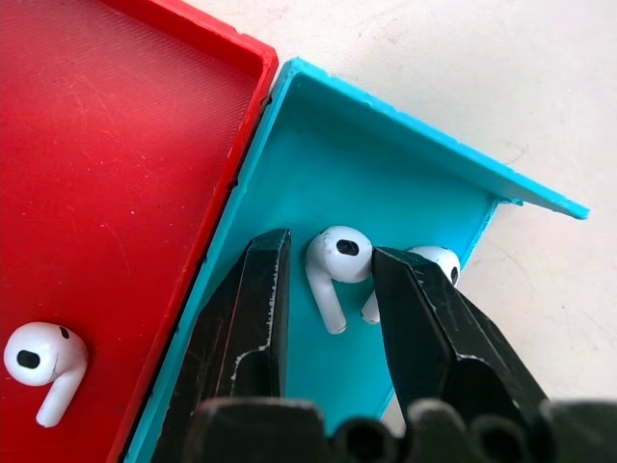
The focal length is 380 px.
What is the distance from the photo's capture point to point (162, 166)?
97 millimetres

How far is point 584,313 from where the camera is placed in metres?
0.135

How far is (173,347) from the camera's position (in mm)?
91

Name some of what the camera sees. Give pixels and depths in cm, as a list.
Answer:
- earbuds [337,255]: 9.5 cm

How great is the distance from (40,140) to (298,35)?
0.071m

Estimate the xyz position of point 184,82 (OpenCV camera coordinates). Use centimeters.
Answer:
(-3.0, -3.7, 9.4)

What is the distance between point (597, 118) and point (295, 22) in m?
0.102

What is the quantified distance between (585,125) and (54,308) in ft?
0.559

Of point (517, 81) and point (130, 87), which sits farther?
point (517, 81)

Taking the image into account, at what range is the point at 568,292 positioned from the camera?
0.435 ft

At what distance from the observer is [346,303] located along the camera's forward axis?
0.115 m

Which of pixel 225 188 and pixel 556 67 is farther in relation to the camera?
pixel 556 67

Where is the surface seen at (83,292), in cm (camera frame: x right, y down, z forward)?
(-6.0, 1.7, 10.2)

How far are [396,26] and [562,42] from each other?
5.5 cm

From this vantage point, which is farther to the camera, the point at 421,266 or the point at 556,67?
the point at 556,67

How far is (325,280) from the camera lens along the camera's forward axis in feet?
0.342

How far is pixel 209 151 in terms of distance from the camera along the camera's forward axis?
0.097 metres

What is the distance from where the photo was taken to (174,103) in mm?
95
